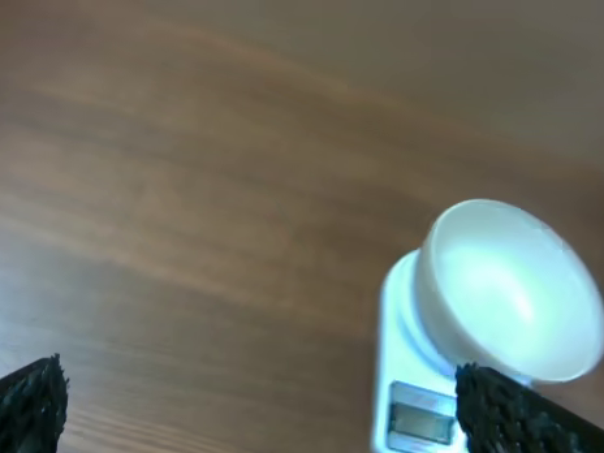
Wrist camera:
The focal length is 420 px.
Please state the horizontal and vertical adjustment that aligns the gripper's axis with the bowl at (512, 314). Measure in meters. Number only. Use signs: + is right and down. [+0.238, +0.181]
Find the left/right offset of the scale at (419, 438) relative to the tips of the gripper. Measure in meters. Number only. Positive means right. +0.124
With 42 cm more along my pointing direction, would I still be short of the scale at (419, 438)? no
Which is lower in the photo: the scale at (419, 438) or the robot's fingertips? the scale at (419, 438)
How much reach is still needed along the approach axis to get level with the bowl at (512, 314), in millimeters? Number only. 269
